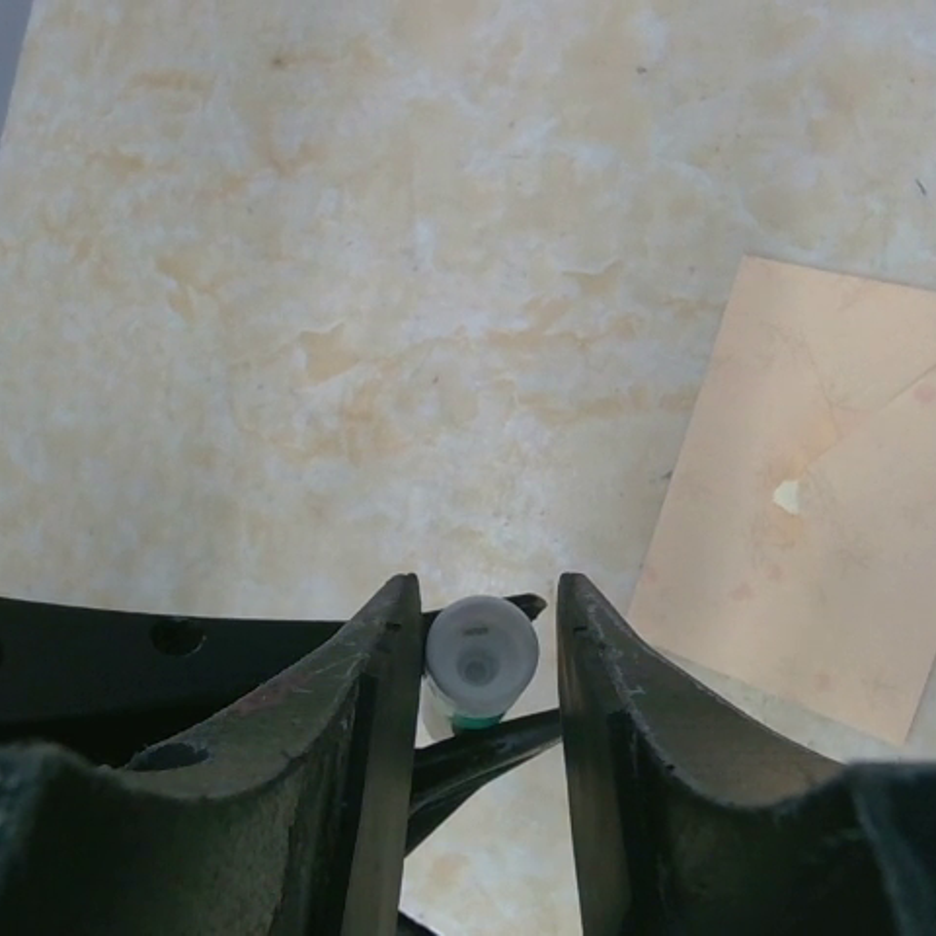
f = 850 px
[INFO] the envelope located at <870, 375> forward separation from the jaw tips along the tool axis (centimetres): 15
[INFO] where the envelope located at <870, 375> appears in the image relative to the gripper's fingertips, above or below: above
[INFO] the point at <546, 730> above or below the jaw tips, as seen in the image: below
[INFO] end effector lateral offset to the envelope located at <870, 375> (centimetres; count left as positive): -14
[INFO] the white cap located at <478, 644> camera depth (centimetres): 15
